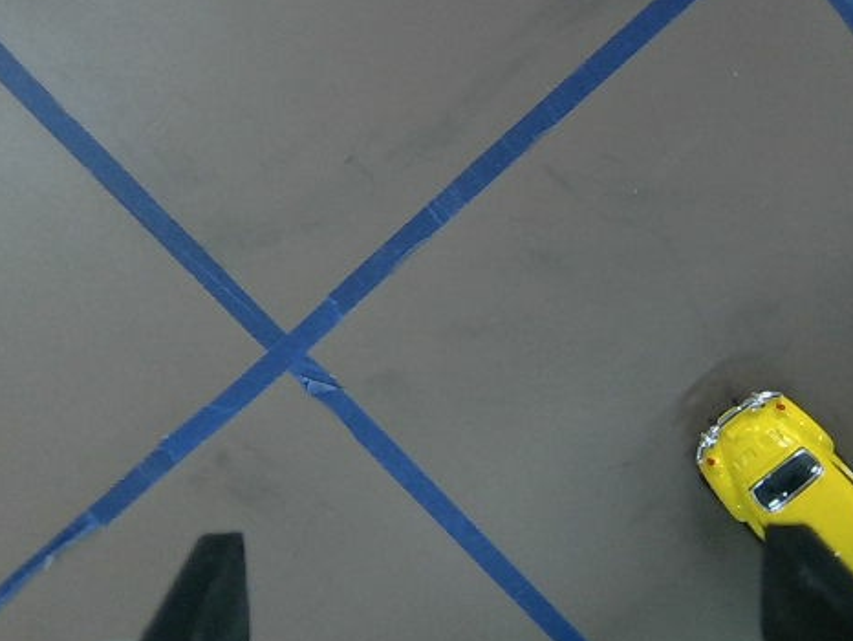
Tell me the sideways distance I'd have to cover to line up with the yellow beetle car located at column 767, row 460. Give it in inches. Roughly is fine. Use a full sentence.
The side-to-side move that centers the gripper on the yellow beetle car located at column 767, row 460 is 4 in right.
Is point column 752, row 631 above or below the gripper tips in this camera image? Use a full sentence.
In the camera image, point column 752, row 631 is below the gripper tips.
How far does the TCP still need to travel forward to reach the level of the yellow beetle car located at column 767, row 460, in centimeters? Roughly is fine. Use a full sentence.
The fingertips would draw even with the yellow beetle car located at column 767, row 460 after a forward move of 15 cm.
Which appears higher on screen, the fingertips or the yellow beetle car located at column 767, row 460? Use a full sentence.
The yellow beetle car located at column 767, row 460 is higher in the picture.
